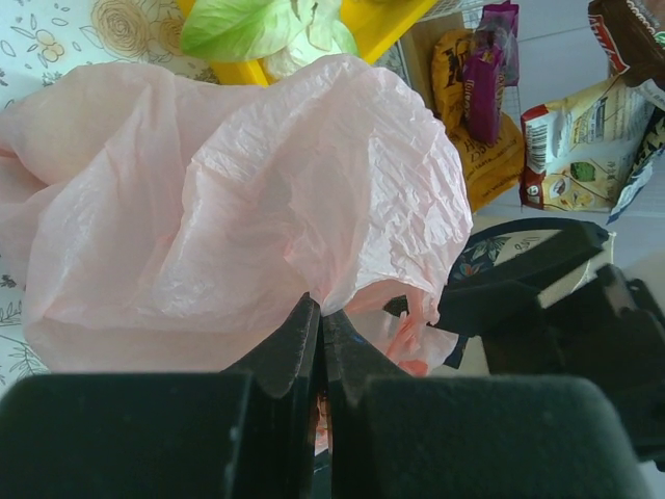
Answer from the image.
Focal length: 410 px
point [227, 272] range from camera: 15.4cm
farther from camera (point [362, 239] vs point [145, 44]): point [145, 44]
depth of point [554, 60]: 77.1cm
